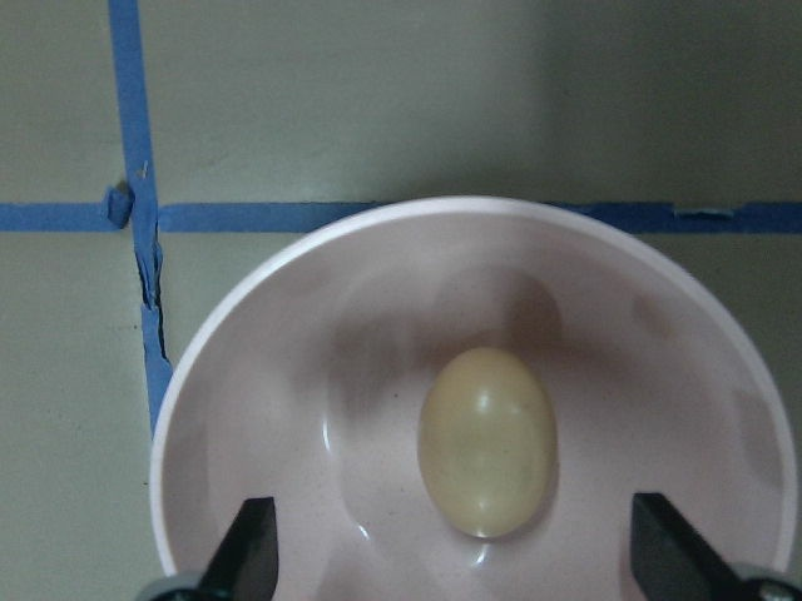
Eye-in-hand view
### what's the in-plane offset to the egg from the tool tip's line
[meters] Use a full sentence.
In the plane perpendicular to the gripper's axis, the tool must move to align with the egg by 0.011 m right and 0.021 m up.

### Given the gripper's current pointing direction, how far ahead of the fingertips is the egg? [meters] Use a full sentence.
The forward distance from the fingertips along the tool axis to the egg is 0.008 m.

